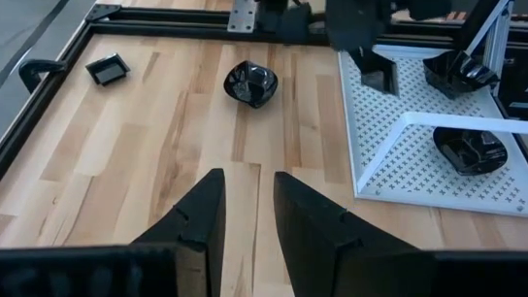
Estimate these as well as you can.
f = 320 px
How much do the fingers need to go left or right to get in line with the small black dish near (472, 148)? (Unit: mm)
right by 318 mm
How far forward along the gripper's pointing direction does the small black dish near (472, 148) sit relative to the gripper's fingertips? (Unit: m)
about 0.283 m
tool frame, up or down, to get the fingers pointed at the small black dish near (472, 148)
down
